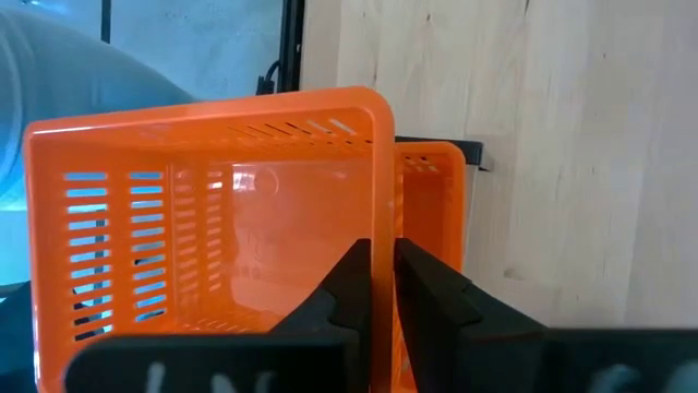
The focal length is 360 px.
Q1. Should you shift left or right to be lined up with the orange basket at pixel 204,202? Return JSON.
A1. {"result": "left"}

Q2. How far ahead along the tool axis is the orange basket at pixel 204,202 from the TCP, in mm? A rough figure will do. Return JSON.
A2. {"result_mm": 94}

